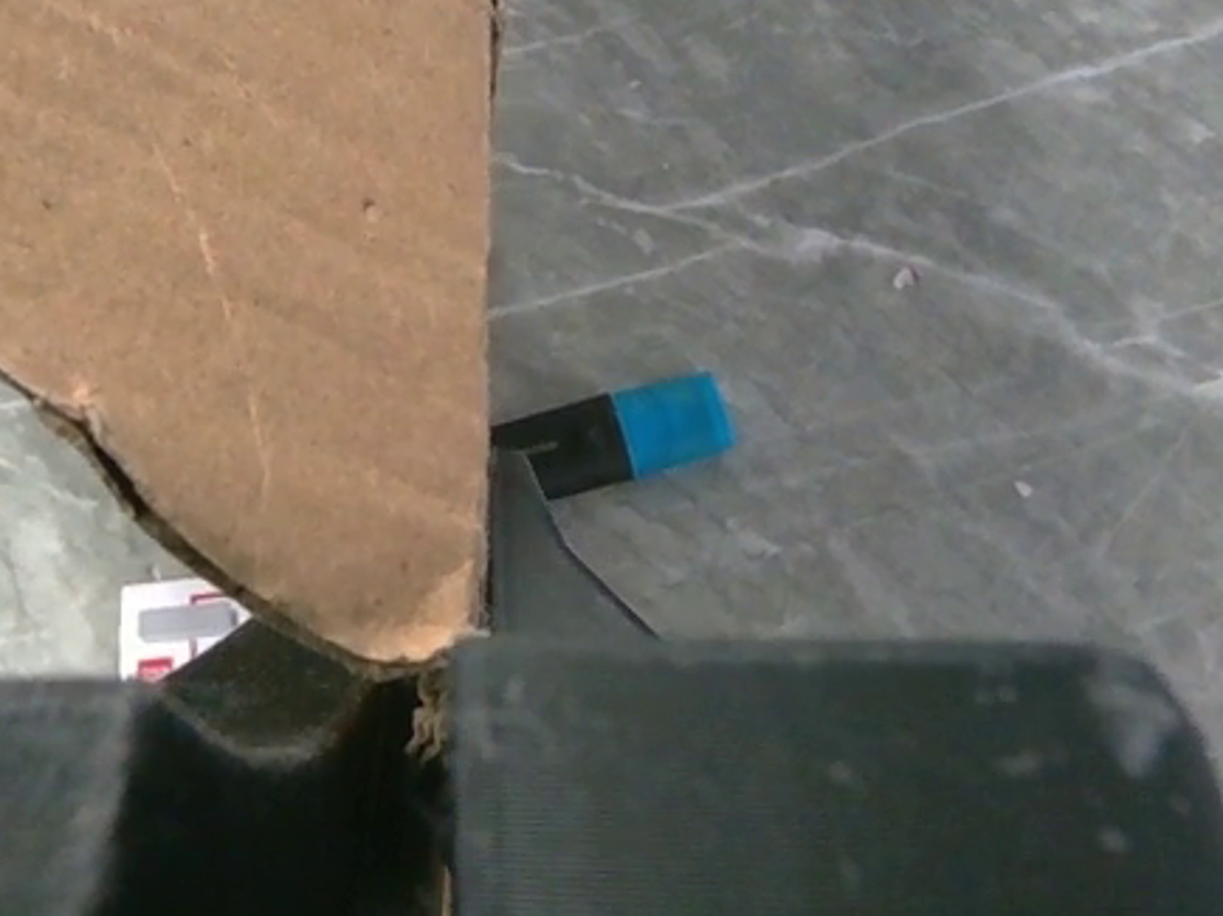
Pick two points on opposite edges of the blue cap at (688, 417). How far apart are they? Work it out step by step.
Physical span ~ 3.2 cm
Endpoints: (624, 436), (724, 408)
Span in pixels = sqrt((724 - 624)**2 + (436 - 408)**2) = 104 px
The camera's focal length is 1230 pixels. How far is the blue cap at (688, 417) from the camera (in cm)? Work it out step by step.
Distance = focal length * physical span / span in pixels = 1230 * 3.2 / 104 = 37.8 cm
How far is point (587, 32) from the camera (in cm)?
44.3
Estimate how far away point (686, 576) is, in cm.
36.5
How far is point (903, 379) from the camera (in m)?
0.388
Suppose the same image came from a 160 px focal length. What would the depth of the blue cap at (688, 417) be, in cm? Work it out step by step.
Distance = focal length * physical span / span in pixels = 160 * 3.2 / 104 = 4.9 cm
